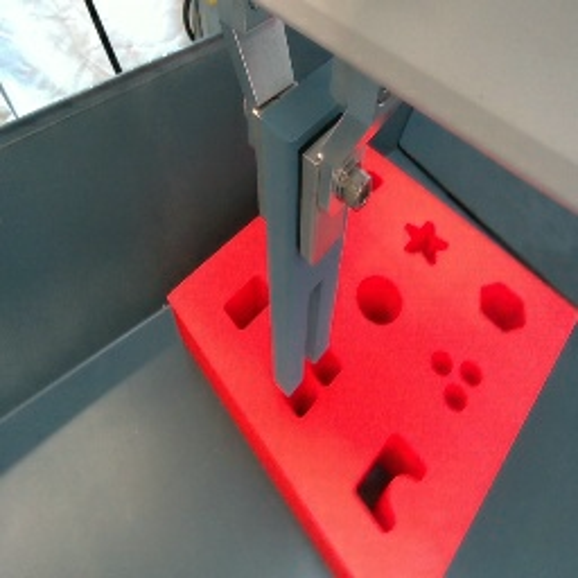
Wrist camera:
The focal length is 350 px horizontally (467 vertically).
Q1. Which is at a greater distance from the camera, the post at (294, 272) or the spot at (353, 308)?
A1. It's the spot at (353, 308).

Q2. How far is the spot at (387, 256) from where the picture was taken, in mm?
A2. Its depth is about 295 mm.

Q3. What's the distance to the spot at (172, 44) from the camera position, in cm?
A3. Close to 33.1 cm.

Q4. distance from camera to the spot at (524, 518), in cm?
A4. That's 25.1 cm.

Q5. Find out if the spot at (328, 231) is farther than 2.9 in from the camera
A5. Yes.

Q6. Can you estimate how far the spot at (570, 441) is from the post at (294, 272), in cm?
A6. Just about 26.8 cm.

